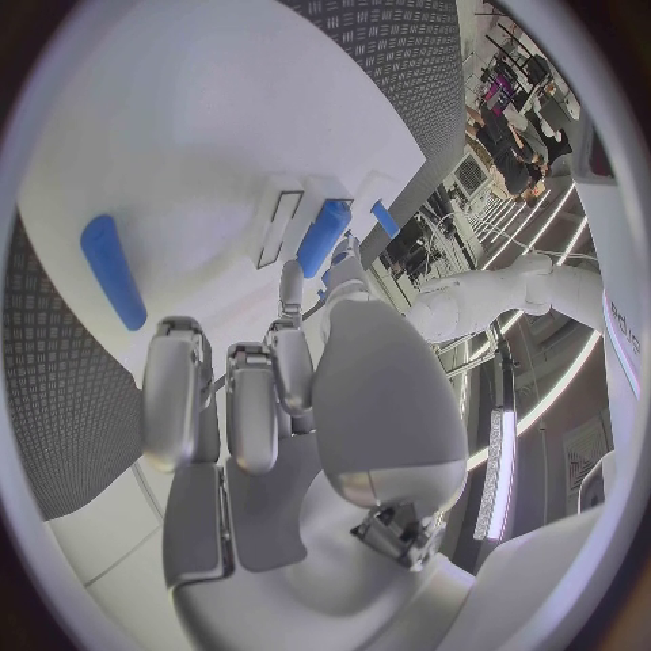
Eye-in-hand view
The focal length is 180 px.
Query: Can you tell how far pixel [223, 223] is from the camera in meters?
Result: 0.087
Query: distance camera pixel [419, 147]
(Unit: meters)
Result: 0.176
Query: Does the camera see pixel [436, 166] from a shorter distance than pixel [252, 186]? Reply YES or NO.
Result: NO
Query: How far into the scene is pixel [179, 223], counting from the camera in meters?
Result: 0.066
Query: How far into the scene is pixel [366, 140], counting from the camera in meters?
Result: 0.111
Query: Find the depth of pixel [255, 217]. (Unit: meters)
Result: 0.103
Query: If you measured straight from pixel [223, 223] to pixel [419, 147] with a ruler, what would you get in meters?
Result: 0.253
